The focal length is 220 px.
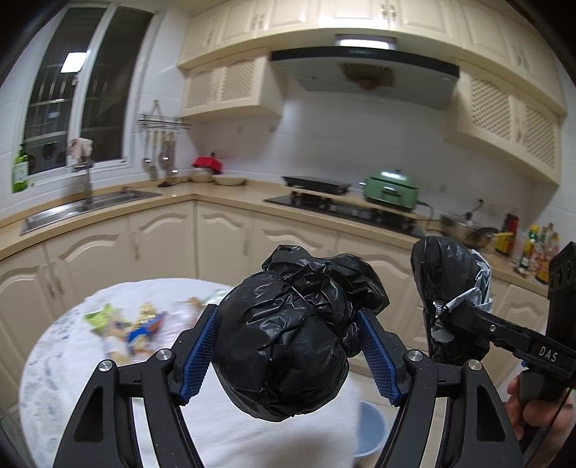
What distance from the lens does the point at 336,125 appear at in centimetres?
129.8

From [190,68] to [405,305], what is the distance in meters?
2.204

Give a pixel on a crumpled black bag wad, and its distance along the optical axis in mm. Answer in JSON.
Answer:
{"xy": [288, 338], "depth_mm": 83}

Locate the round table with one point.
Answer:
[65,342]

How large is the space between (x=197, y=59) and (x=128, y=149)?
2.792 ft

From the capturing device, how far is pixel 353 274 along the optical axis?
0.377ft

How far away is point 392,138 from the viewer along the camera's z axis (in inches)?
45.67

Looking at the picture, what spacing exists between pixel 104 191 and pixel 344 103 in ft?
5.275

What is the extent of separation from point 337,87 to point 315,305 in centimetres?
145.6

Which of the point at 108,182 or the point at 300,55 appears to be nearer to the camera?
the point at 300,55

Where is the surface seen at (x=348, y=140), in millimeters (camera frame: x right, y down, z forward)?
(379, -652, 1294)

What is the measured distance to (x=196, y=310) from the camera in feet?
1.162

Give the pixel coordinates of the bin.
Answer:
(371, 428)

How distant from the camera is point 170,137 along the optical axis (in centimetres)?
142.6

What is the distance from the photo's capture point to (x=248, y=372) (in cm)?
7.9

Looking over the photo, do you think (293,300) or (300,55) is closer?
(293,300)

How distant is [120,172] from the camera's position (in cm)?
116.4

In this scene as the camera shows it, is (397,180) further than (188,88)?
No

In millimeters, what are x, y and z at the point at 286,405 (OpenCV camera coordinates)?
(-1, 72, 81)

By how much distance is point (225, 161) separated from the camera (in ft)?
5.838
